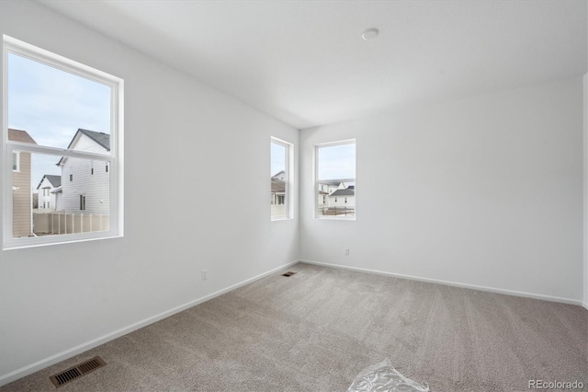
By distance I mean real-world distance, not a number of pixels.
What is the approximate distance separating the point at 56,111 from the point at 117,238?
1.14 m

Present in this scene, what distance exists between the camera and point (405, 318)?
275cm

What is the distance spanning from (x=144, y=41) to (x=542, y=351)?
14.4 ft

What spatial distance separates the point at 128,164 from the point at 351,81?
2.61 meters

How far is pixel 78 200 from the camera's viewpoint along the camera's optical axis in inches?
88.0

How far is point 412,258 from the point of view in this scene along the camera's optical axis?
4.05 metres

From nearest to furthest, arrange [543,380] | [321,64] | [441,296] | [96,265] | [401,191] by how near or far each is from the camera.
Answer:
[543,380] → [96,265] → [321,64] → [441,296] → [401,191]

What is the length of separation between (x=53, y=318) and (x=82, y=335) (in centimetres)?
27

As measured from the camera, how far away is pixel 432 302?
3.17 m

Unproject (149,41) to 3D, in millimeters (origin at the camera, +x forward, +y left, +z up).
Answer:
(2406, 1343, 1428)

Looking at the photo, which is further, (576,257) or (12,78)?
(576,257)

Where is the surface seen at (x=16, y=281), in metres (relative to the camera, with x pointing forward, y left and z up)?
(1.81, 1.94, -0.59)

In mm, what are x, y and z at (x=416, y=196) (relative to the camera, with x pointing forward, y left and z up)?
(4039, -1911, -7)

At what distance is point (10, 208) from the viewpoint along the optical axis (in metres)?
1.85

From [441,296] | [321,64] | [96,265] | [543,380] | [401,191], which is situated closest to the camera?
[543,380]

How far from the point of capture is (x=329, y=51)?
254cm

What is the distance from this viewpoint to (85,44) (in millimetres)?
2182

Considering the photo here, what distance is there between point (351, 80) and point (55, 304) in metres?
3.55

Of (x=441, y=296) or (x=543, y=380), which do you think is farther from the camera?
(x=441, y=296)

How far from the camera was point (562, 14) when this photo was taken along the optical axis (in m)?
2.03

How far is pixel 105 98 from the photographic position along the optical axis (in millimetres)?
2396

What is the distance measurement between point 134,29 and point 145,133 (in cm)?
89

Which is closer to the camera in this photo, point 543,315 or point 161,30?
point 161,30
